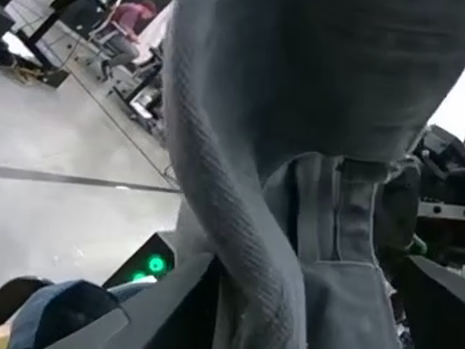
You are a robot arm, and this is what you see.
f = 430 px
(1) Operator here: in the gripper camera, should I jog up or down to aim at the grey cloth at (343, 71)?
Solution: up
